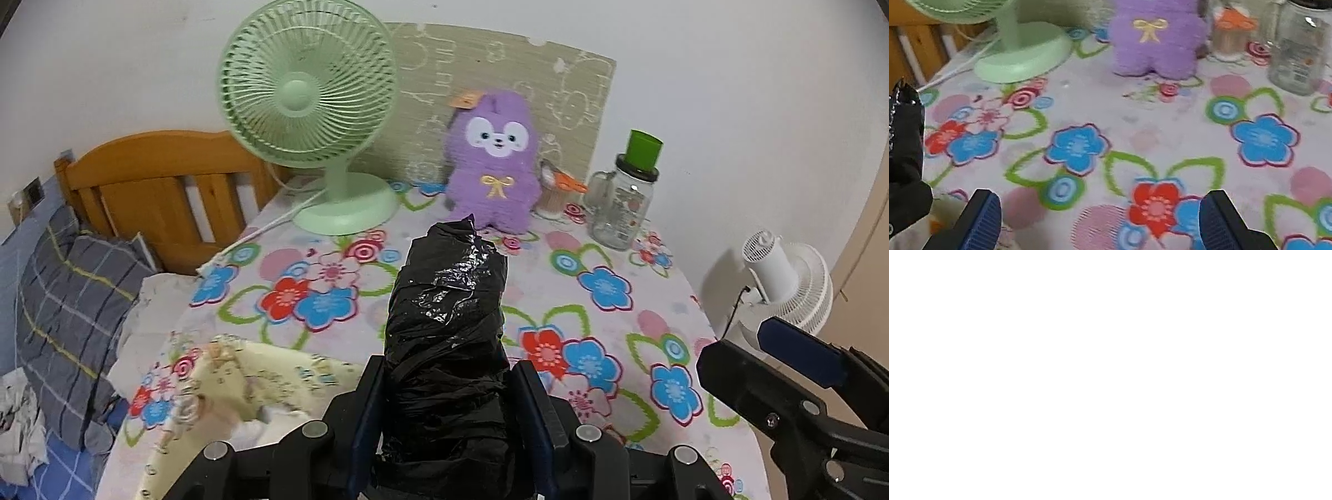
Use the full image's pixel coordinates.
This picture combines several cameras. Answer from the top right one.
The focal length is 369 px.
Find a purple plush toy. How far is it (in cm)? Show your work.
Position in the image: (1156, 4)
Edge pixels: (1113, 3), (1201, 3)
Size in pixels = 1201 - 1113 = 88 px
Actual size ≈ 12.5 cm
Depth = focal length * actual size / size in pixels = 369 * 12.5 / 88 = 52.4 cm
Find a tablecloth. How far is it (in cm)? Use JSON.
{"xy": [1162, 171], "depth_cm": 38.3}
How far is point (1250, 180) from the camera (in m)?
0.356
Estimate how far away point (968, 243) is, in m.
0.087
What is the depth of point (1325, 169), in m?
0.346
